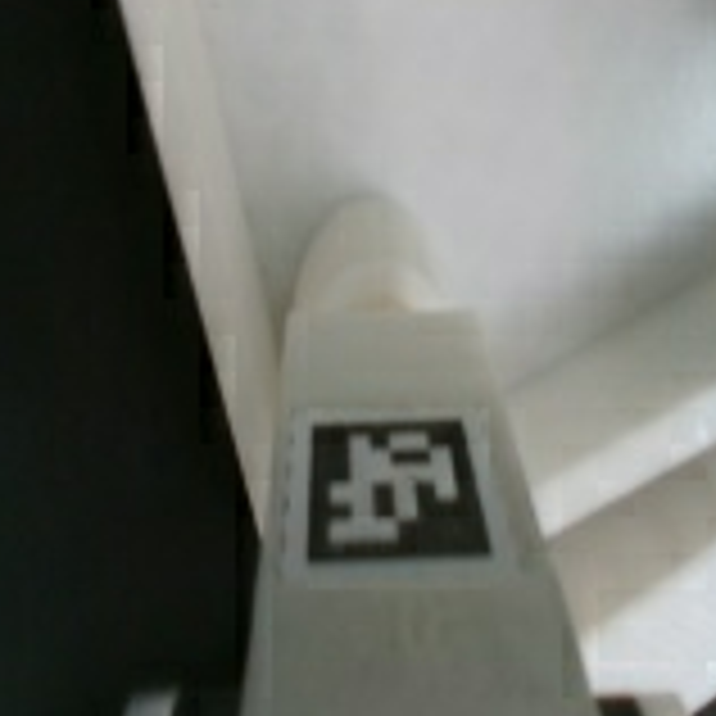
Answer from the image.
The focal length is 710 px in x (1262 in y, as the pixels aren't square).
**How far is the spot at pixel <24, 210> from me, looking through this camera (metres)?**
0.147 metres.

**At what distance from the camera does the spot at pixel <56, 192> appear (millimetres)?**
146 millimetres.

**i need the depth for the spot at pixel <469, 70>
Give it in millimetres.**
144 millimetres.

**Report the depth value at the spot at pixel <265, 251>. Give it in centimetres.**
15.0 centimetres.

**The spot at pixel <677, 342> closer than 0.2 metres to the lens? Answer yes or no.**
Yes.

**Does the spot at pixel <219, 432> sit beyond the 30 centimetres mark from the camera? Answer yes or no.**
No.

